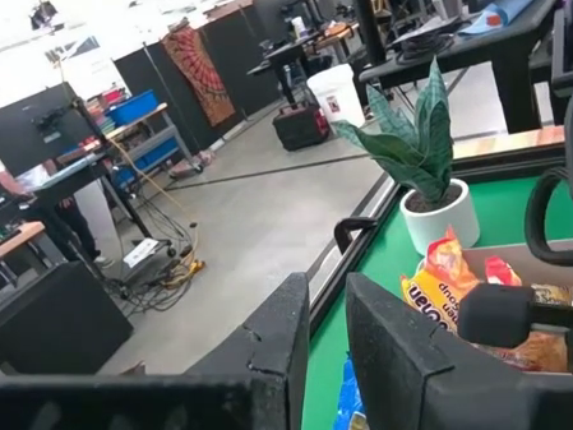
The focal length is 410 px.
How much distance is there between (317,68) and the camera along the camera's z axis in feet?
15.17

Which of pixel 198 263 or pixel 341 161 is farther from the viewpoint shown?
pixel 341 161

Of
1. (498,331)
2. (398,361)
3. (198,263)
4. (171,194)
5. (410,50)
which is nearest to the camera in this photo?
(398,361)

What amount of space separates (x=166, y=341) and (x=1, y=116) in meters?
1.77

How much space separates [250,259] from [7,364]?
145.4cm

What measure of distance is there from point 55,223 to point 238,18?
3695 mm

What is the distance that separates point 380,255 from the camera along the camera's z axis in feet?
2.08

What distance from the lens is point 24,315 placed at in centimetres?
212.0

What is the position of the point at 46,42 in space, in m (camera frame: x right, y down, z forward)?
(-2.657, -1.906, 4.568)

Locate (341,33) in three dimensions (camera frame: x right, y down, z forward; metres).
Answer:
(0.549, -1.814, 4.138)

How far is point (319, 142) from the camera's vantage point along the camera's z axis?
432.6 centimetres

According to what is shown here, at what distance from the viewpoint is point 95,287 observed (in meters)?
2.46

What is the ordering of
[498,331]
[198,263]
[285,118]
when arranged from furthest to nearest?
1. [285,118]
2. [198,263]
3. [498,331]

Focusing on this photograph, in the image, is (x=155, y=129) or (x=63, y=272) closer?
(x=63, y=272)

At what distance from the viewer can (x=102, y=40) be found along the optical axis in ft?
16.30

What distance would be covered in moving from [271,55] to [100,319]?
3136mm

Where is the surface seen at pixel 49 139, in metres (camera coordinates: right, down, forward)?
(-1.622, -0.514, 2.821)

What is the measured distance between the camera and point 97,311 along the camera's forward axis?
2448 mm

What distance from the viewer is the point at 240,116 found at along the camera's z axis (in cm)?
600.1

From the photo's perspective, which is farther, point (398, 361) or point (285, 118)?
point (285, 118)

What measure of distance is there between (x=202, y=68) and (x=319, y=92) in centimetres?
222.9

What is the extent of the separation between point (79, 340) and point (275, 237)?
1356mm

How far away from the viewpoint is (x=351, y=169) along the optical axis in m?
3.42
